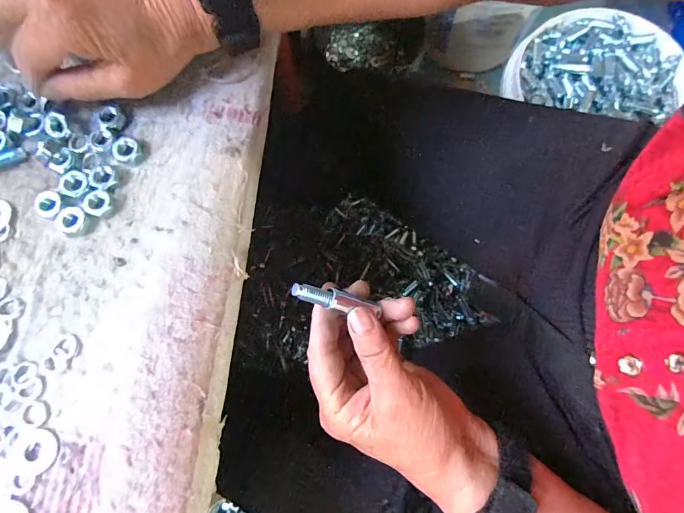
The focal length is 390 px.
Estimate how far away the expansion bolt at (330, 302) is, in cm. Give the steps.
Endpoints: (291, 287), (381, 314)
Real size ≈ 5.5 cm
Apparent size = √((381 − 291)² + (314 − 287)²) = 94 px
Distance = focal length × real size / apparent size = 390 × 5.5 / 94 = 22.8 cm
